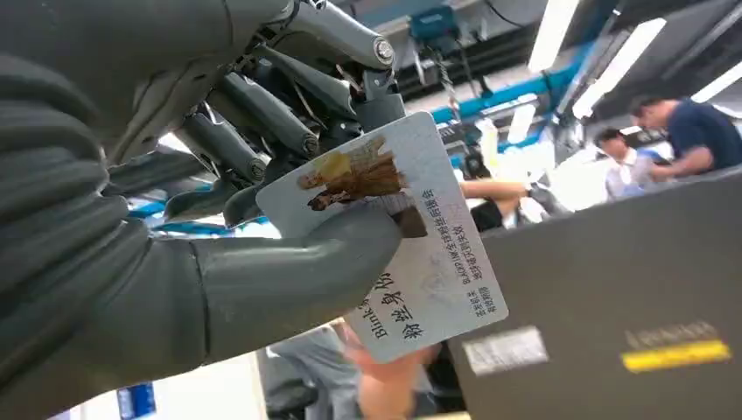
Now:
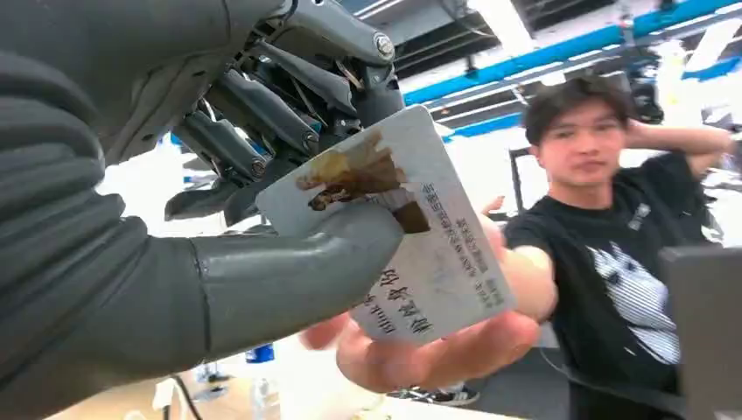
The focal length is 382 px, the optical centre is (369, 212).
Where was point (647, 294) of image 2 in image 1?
hidden
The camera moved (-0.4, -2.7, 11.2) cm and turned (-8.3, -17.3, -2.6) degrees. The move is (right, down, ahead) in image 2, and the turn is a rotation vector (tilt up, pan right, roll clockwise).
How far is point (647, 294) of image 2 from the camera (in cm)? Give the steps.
In image 1: hidden, so can't triangulate
Estimated depth ≈ 61.6 cm
